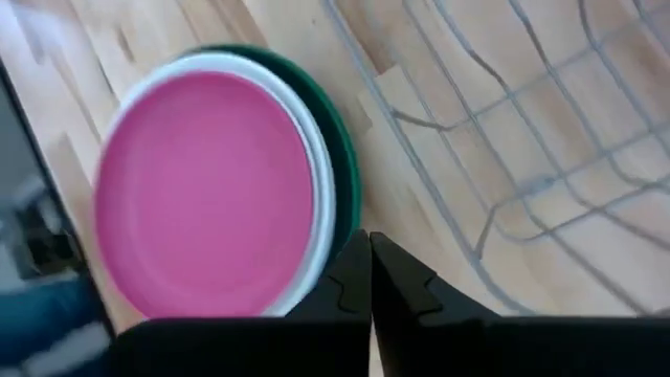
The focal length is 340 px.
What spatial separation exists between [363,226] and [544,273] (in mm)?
130

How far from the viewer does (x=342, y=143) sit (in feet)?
0.75

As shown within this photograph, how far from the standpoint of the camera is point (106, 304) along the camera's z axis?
372mm

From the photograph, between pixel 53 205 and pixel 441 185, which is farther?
pixel 53 205

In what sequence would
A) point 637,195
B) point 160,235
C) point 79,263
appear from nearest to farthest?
point 637,195 → point 160,235 → point 79,263

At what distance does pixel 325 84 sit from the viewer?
0.28 m

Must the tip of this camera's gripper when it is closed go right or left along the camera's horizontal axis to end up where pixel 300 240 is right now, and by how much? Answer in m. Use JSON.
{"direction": "left", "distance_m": 0.035}

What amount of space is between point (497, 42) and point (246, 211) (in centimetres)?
21.2

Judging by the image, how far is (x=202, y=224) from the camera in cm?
25.9

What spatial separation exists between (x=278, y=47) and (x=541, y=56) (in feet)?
0.66

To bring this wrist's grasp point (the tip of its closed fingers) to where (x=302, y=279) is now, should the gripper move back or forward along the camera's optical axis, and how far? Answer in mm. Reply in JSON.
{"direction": "forward", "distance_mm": 113}

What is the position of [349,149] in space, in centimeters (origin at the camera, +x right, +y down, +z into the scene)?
(0.7, -2.7, 22.9)

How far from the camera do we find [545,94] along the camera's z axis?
226 mm

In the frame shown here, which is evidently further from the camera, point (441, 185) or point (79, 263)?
point (79, 263)

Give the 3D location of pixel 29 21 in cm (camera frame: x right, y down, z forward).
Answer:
(-36.9, -20.0, 40.3)

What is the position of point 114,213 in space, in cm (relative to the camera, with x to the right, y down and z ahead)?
(-18.5, 2.0, 27.8)

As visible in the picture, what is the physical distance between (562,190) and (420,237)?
10.0cm

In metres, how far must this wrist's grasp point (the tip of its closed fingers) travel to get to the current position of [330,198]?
0.11

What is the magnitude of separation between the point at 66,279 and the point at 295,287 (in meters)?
0.31

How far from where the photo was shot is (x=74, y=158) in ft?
1.26

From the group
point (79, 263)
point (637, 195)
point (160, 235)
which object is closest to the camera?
point (637, 195)

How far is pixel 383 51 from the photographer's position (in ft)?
0.86

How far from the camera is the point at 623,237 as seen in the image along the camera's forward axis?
0.21 metres

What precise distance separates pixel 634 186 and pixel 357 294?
0.775 ft

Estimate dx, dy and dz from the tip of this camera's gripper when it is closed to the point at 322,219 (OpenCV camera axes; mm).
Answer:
(-20, 1, 107)

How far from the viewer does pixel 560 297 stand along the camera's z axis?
0.745ft

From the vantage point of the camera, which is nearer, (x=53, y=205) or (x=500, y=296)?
(x=500, y=296)
